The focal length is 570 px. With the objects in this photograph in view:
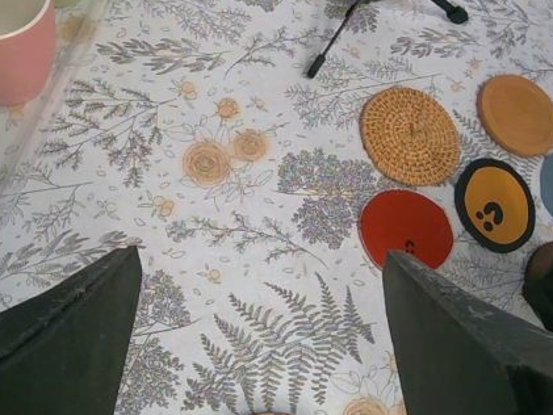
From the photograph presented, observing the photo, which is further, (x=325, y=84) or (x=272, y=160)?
(x=325, y=84)

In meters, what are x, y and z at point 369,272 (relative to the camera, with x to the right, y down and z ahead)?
(0.077, 0.053, 0.468)

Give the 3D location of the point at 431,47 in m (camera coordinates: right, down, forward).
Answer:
(0.157, -0.162, 0.570)

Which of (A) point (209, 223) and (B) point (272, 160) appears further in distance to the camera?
(B) point (272, 160)

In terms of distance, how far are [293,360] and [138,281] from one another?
0.300 m

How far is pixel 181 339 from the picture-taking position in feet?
1.354

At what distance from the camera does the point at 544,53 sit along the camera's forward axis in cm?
60.7

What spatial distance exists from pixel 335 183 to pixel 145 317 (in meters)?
0.194

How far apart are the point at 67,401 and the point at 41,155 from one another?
1.221 feet

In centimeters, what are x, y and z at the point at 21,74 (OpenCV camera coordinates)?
(-18.2, -9.5, 39.6)

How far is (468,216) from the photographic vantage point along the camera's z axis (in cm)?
50.9

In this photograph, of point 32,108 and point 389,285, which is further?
point 32,108

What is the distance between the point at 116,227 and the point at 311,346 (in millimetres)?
174

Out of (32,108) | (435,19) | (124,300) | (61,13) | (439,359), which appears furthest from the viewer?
(435,19)

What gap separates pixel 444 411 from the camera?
101 mm

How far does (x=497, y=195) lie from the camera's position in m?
0.525

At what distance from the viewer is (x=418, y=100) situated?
539 millimetres

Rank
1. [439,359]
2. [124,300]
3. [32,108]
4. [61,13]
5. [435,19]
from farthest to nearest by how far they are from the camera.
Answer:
[435,19] → [61,13] → [32,108] → [124,300] → [439,359]

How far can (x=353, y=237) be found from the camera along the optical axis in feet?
1.561

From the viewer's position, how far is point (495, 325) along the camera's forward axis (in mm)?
94

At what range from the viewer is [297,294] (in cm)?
44.6

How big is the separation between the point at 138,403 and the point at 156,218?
13.5 centimetres
